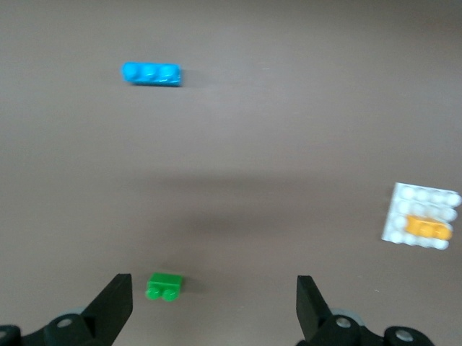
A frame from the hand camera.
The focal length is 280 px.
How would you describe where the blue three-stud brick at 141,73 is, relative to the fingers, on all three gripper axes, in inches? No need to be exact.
Looks like 6 inches left, 8 inches up and 14 inches forward.
